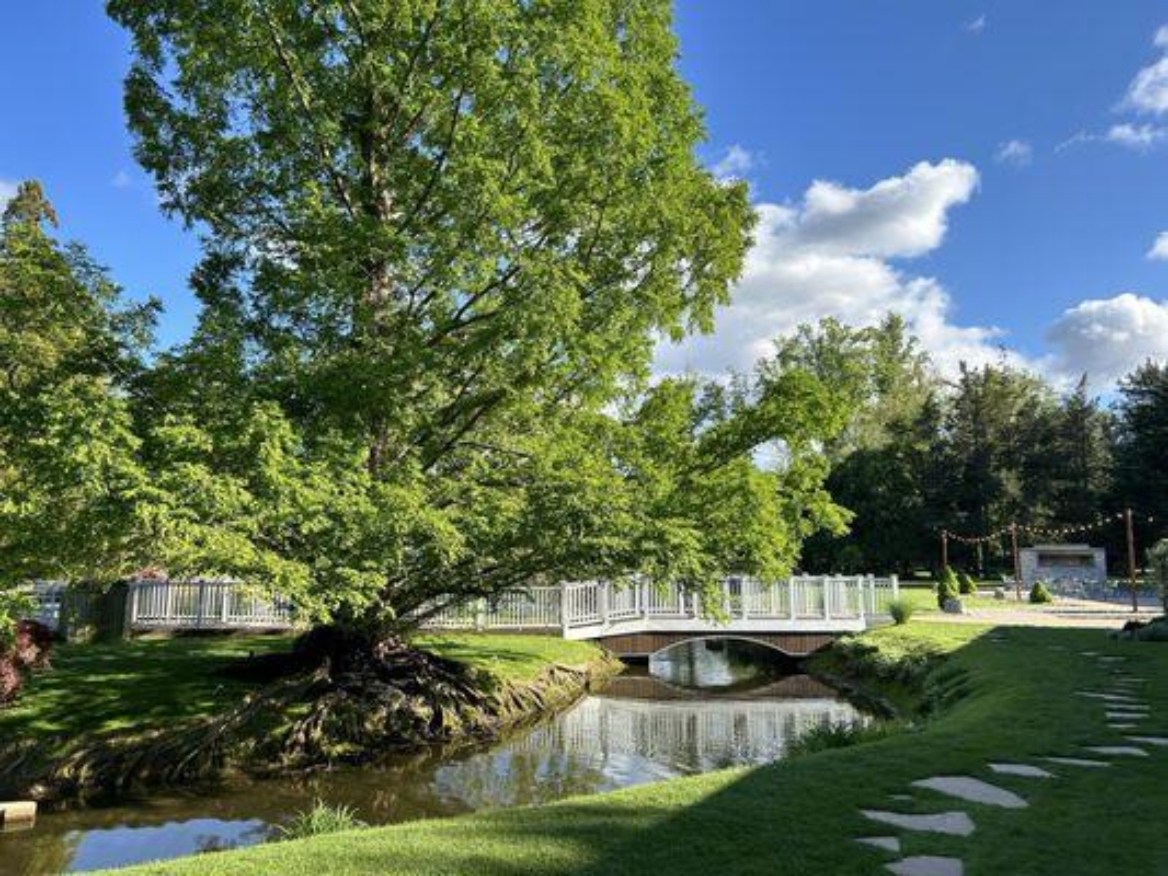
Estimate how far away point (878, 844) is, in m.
4.582
